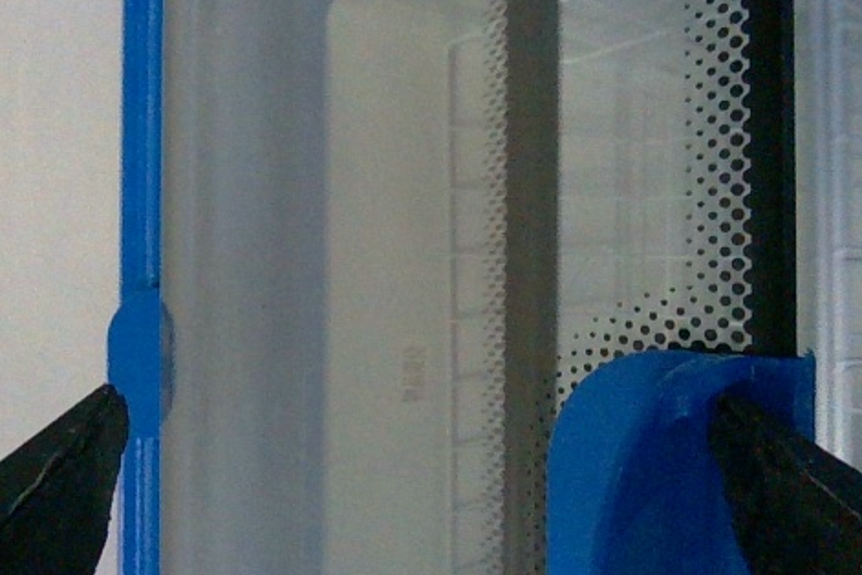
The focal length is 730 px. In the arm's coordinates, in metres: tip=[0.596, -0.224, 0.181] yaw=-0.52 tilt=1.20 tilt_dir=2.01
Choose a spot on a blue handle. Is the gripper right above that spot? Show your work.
Blue handle: at (652, 528)
Spot straight below the gripper: (546, 409)
Gap right in the image ≈ 0.019 m
Gap up in the image ≈ -0.012 m
Image right, in the arm's axes = (cos(yaw), sin(yaw)) = (cos(-0.52), sin(-0.52)) = (0.868, -0.497)
Image up, in the arm's axes = (-sin(yaw), cos(yaw)) = (0.497, 0.868)
Move = gap right · image right + gap up · image up = 0.019 · (0.868, -0.497) + (-0.012) · (0.497, 0.868) = (0.011, -0.020) m
Target = tip + move = (0.596, -0.224) + (0.011, -0.020) = (0.607, -0.244) m
Length of the move = √(0.011² + (-0.020)²) = 0.023 m
Lined up (within 0.02 m)? 0.023 ≥ 0.02, so no
